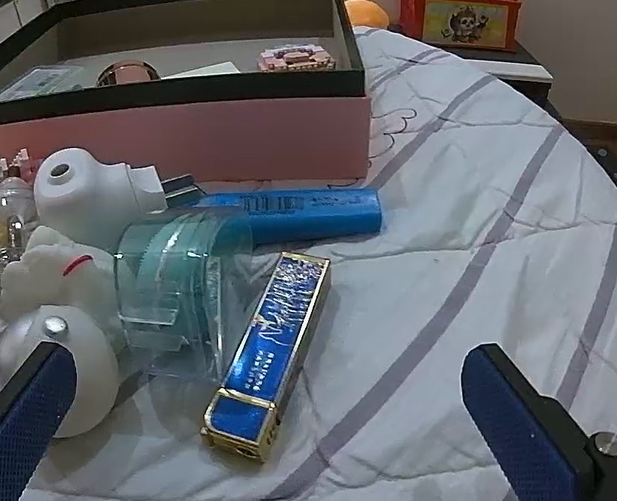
**What's the depth to the point at (476,491) (metres)? Digits only.**
0.119

**Ranking the point at (131,40) and the point at (134,311) by distance from the camera, which comes out farther?**
point at (131,40)

**Please tell me the depth of the point at (19,346) as seen from the camera. [metres] Digits only.**
0.117

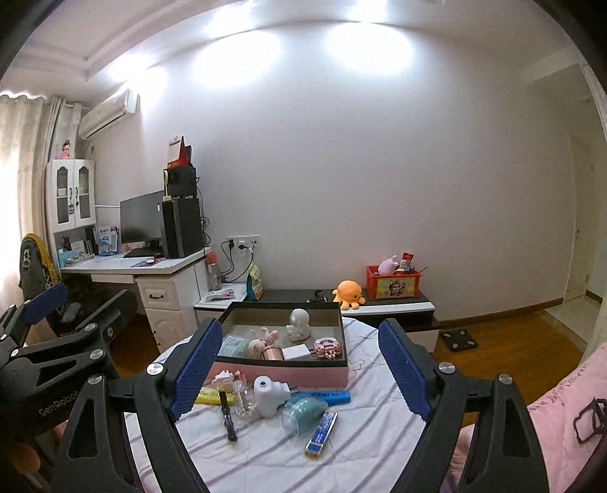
**What's the depth to the point at (328,162) (metres)? Digits only.**
1.414

**Ranking the point at (388,410) and the point at (164,234) by distance from the camera, which comes out farther?**
point at (164,234)

**Please tell me the depth of the point at (260,133) as seen from the camera. [metres] Digits only.**
1.403

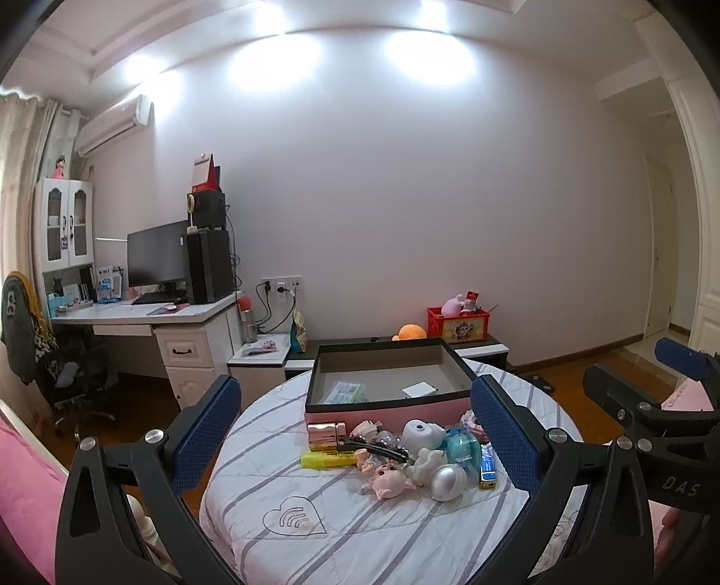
**What's the depth to the point at (438,176) (metres)? Digits only.**
1.474

**Ranking the point at (471,98) and the point at (466,373) by distance from the camera, which comes out farther?**
point at (471,98)

**Please tell me the depth of the point at (545,205) as seen from the camera. [metres] Digits only.**
1.514

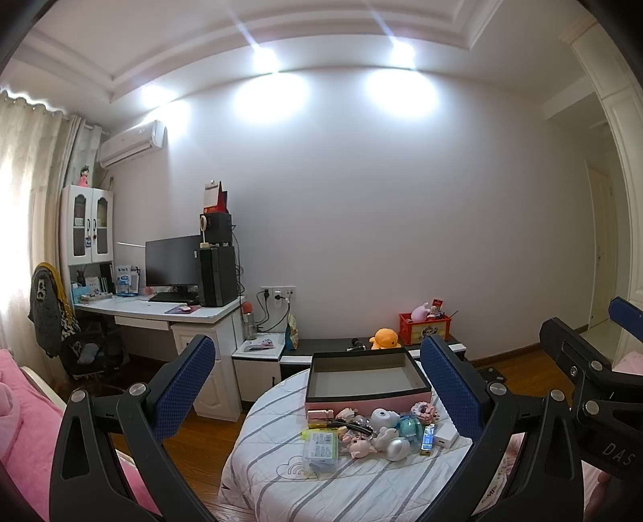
**What's the depth to the point at (123,272) (metres)? Digits only.**
1.772

**Please tell me the depth of the point at (293,54) as seen from the camera. [metres] Digits only.**
1.386

